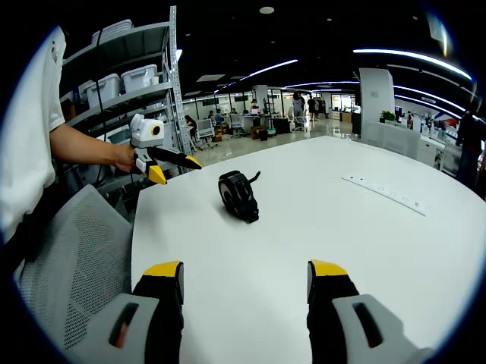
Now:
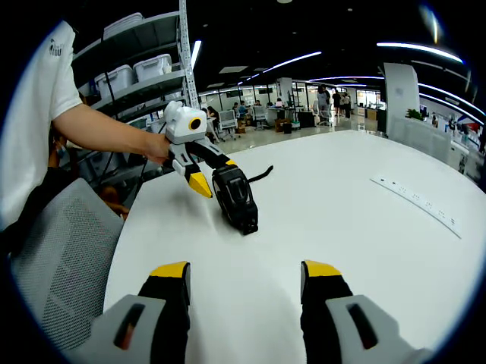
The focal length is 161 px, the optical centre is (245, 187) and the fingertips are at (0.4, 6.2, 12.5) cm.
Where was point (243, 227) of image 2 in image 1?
[248, 217]
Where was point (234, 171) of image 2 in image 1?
[238, 175]
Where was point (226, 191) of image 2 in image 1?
[234, 190]
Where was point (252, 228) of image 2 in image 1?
[254, 217]
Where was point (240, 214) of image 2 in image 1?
[244, 207]
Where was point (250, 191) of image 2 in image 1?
[251, 189]
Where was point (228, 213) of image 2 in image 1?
[235, 207]
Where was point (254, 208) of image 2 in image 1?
[254, 202]
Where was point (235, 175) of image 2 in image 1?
[240, 178]
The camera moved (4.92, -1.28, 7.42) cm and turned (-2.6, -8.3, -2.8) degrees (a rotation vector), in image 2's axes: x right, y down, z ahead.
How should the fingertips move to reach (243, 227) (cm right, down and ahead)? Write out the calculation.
Match in image 1: (248, 217)
Lens distortion: small
With the camera's turn undone = (248, 217) rotated by (2.6, 8.3, 2.8) degrees = (270, 211)
Shift in x = 270 - 243 = 27 px
Pixels from centre = 270 - 245 = 25 px
Depth = (focal length * move right - pixels from centre * move ahead) / shift = (161 * 4.92 - 25 * 7.42) / 27 = (792.12 - 185.5) / 27 = 606.62 / 27 = 22.5 cm
Right of the camera = (x - centre x) * depth / focal length = (243 - 245) * 22.5 / 161 = -0.3 cm
Down from the camera = (y - centre y) * depth / focal length = (227 - 187) * 22.5 / 161 = 5.6 cm
Offset = (right, down, depth) - fingertips = (-0.3, 5.6, 22.5) - (0.4, 6.2, 12.5) = (-0.7, -0.6, 10.0) cm
Is that point where the fingertips would close? no
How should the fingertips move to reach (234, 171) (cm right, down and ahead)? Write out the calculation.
Match in image 1: (238, 175)
Lens distortion: small
With the camera's turn undone = (238, 175) rotated by (2.6, 8.3, 2.8) degrees = (262, 168)
Shift in x = 262 - 234 = 28 px
Pixels from centre = 262 - 245 = 17 px
Depth = (focal length * move right - pixels from centre * move ahead) / shift = (161 * 4.92 - 17 * 7.42) / 28 = (792.12 - 126.14) / 28 = 665.98 / 28 = 23.8 cm
Right of the camera = (x - centre x) * depth / focal length = (234 - 245) * 23.8 / 161 = -1.6 cm
Down from the camera = (y - centre y) * depth / focal length = (171 - 187) * 23.8 / 161 = -2.4 cm
Offset = (right, down, depth) - fingertips = (-1.6, -2.4, 23.8) - (0.4, 6.2, 12.5) = (-2.0, -8.6, 11.3) cm
Is that point where the fingertips would close? no
